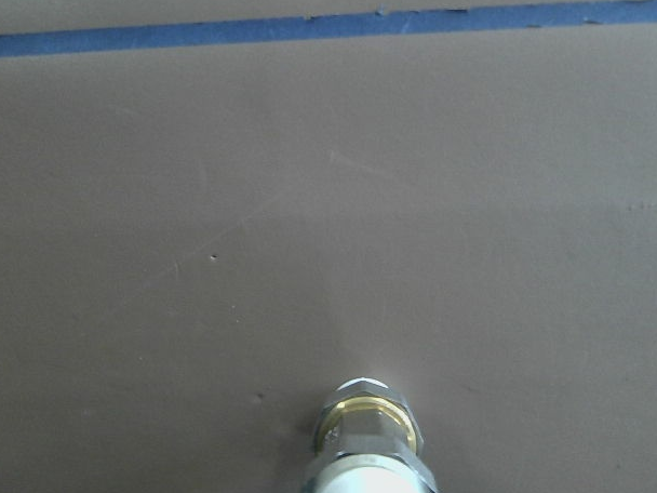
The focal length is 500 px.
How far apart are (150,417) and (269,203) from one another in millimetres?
109

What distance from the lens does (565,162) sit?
0.214 metres

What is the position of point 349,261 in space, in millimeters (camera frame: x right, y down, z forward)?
(9, 6, 219)

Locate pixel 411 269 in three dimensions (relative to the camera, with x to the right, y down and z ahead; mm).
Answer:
(36, 10, 218)

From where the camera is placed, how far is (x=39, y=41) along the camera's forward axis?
0.221 m

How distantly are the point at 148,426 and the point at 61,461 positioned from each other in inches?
1.73

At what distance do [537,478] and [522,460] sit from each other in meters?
0.011

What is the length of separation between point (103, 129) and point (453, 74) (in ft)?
0.504

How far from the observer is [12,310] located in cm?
22.6

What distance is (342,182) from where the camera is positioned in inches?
8.58

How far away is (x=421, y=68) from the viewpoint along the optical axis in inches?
8.46

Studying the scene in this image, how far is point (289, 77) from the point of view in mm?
217

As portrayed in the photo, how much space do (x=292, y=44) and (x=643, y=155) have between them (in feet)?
0.516

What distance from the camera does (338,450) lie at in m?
0.158

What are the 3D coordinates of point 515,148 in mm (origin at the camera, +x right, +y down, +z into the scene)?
(80, -42, 215)

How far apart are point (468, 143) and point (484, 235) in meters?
0.040

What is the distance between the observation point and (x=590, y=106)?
0.698ft

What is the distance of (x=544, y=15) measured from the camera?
212 mm
